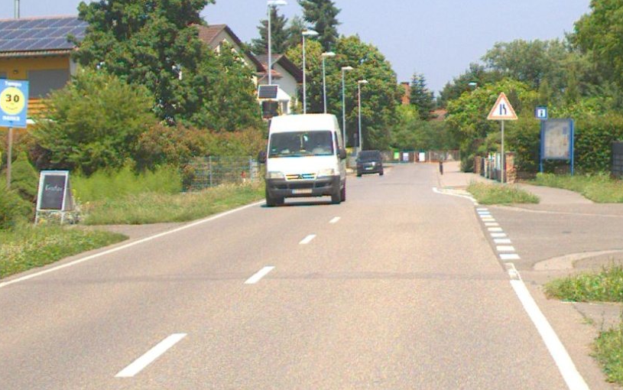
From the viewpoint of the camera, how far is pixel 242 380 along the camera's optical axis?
17.4 meters

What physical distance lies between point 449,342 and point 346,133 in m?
51.2

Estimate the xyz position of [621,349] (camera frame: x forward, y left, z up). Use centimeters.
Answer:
(1926, -229, -114)

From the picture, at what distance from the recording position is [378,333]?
21.3 meters

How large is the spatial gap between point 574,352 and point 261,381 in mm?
3203

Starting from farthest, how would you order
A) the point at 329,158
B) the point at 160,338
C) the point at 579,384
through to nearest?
1. the point at 329,158
2. the point at 160,338
3. the point at 579,384

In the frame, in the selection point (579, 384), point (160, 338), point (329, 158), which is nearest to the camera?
point (579, 384)

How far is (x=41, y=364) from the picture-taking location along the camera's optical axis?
18967mm

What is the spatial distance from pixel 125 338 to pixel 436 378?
4600 mm

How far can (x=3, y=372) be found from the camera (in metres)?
18.4

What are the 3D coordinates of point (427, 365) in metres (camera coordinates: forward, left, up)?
(18.51, -0.82, -1.20)

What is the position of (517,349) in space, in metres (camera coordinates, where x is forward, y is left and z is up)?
(19.94, -1.58, -1.17)

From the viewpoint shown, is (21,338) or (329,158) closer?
(21,338)

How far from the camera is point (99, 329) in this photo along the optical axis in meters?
22.5

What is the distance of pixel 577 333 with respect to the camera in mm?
21713

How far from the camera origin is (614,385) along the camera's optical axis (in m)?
17.0

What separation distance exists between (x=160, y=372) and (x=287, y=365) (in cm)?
105

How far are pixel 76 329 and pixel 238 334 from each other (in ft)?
6.38

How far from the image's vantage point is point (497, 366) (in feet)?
60.6

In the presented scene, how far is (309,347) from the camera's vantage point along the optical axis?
20.2 metres

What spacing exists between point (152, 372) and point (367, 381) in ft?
5.24

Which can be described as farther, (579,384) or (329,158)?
(329,158)
